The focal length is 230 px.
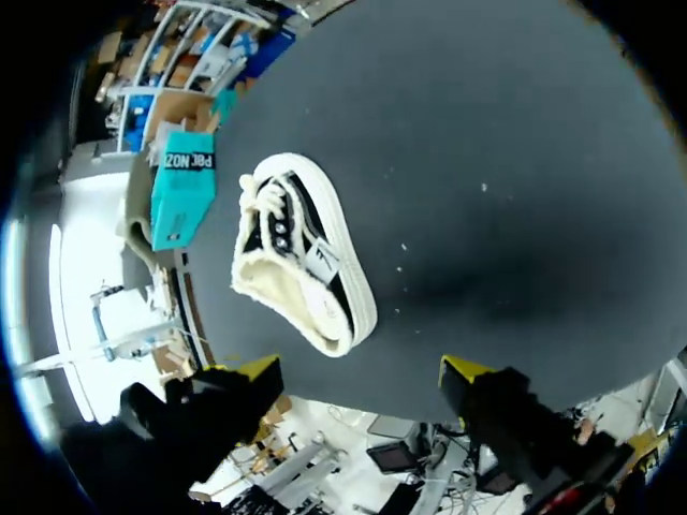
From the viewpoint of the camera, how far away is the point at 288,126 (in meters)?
0.28

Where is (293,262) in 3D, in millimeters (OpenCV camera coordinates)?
(-56, -10, 189)

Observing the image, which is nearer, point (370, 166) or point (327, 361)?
point (370, 166)

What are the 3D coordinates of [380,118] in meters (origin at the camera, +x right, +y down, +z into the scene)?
(0.025, -0.172, 0.204)

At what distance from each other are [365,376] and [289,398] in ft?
6.48

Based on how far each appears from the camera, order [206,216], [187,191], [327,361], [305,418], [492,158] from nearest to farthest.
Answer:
[492,158] < [327,361] < [187,191] < [206,216] < [305,418]

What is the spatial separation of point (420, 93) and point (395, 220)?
0.480 feet

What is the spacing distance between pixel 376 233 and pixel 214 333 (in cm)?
62.5

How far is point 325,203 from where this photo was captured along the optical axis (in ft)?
0.78

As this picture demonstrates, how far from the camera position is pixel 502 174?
0.500ft

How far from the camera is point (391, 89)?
0.19 meters

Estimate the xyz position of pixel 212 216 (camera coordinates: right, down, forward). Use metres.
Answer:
(-0.373, -0.149, 0.475)

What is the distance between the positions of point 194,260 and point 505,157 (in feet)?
2.67

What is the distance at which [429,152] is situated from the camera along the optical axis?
0.18 meters

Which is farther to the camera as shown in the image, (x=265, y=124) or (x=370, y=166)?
(x=265, y=124)

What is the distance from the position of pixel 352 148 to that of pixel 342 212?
7.8 centimetres

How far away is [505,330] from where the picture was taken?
6.77 inches

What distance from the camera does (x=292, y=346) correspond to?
1.130 feet

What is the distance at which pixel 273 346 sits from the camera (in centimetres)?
38.0

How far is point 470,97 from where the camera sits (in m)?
0.15

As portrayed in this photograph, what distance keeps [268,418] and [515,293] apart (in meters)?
2.04

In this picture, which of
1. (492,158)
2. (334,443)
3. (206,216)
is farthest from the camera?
(334,443)

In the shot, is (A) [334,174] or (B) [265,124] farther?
(B) [265,124]
